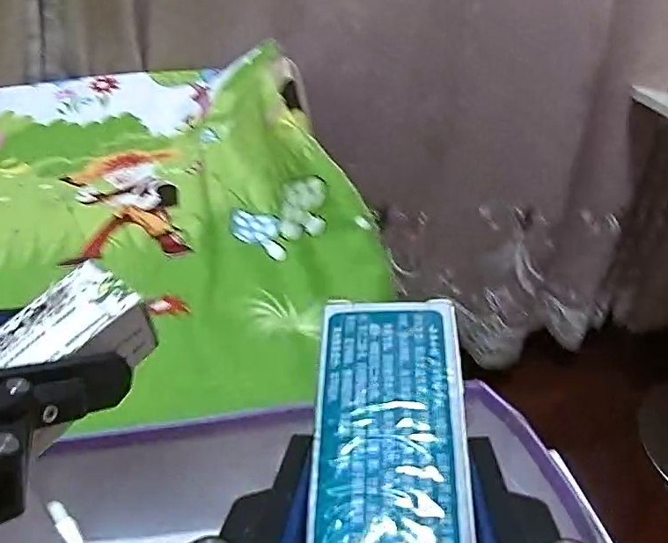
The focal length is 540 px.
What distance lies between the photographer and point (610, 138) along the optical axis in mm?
843

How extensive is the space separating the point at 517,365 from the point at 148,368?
3.309 ft

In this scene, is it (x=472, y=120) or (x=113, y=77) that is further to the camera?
(x=472, y=120)

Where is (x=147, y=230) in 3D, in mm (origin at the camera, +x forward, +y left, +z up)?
(468, 168, 39)

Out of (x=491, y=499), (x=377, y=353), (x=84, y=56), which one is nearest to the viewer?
(x=491, y=499)

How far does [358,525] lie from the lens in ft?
0.29

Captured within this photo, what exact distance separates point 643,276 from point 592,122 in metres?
0.49

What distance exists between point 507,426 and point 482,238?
675mm

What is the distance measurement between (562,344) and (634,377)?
0.24 metres

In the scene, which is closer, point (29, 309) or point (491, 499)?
point (491, 499)

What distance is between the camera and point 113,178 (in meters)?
0.56

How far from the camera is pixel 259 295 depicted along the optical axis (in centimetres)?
38.1

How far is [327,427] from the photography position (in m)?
0.10

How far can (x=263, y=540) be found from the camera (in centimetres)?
8.2

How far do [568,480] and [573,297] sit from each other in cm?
88.1

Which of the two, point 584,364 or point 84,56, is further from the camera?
point 584,364

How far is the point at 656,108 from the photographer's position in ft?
2.53

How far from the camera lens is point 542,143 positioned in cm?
81.8

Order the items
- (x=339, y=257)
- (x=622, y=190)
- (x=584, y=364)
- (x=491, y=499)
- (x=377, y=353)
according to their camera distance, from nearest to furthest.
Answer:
(x=491, y=499), (x=377, y=353), (x=339, y=257), (x=622, y=190), (x=584, y=364)

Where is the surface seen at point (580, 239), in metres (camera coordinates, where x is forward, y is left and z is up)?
(0.959, -0.468, 0.066)

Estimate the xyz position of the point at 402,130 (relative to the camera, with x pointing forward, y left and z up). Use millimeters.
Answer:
(803, -102, 216)

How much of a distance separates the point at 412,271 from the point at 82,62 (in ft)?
2.17

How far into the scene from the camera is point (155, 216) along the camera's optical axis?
19.27 inches
